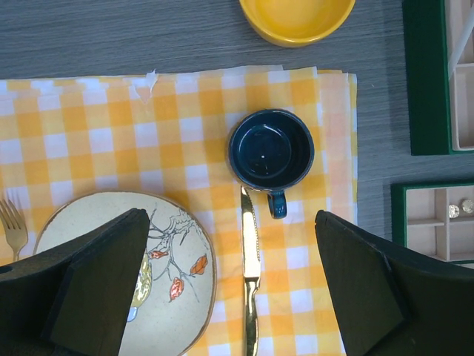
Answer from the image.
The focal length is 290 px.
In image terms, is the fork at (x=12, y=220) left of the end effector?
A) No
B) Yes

B) Yes

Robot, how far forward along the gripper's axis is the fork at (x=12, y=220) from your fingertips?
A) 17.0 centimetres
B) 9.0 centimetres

B) 9.0 centimetres

